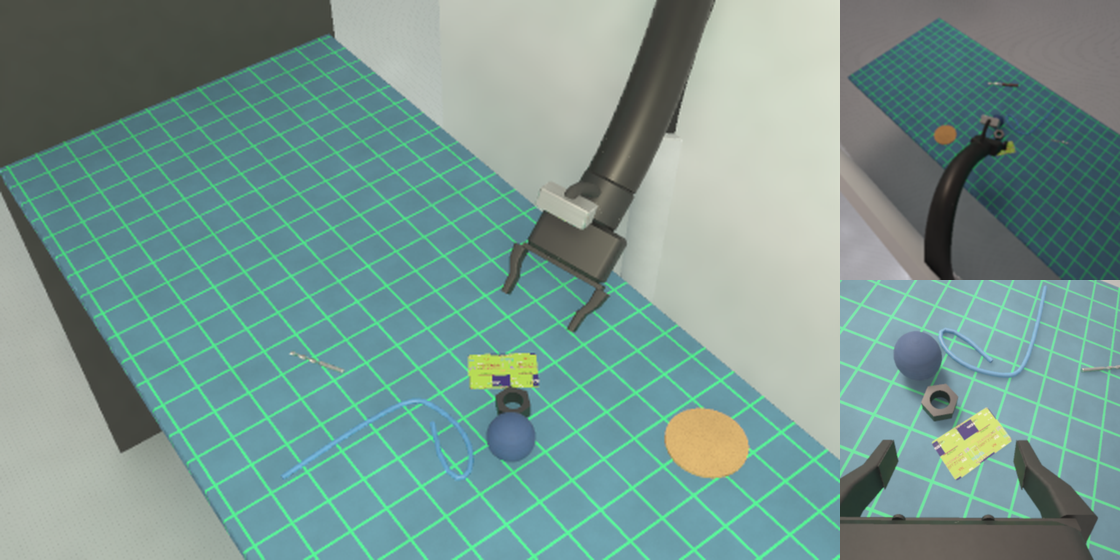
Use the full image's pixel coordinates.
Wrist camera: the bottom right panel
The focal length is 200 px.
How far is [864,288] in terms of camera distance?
28.9cm

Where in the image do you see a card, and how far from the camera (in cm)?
(971, 442), 24.5 cm

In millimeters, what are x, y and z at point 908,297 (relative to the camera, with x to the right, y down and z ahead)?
(-108, -185, 298)

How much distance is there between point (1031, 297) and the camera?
1.129 ft

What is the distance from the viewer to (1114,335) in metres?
0.351

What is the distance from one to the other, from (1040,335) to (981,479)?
0.785 feet

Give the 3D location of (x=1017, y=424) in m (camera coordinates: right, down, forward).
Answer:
(0.049, 0.006, 0.265)

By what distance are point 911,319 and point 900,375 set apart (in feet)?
0.312

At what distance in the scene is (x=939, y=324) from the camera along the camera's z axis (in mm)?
293

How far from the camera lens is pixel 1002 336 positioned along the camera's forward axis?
0.307 metres

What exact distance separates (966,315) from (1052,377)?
0.526 ft

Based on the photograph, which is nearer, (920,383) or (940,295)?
(920,383)

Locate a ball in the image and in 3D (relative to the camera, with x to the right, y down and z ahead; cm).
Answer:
(917, 356), at (-6.7, -6.8, 21.1)

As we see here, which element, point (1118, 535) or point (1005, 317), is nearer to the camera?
point (1118, 535)

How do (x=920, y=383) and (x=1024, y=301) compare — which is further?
(x=1024, y=301)

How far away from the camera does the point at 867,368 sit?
25.1 centimetres

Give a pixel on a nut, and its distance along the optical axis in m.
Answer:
(936, 394), 0.246 m

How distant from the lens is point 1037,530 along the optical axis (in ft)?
0.223

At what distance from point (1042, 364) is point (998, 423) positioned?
0.119 metres

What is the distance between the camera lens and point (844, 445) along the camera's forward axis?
217 millimetres
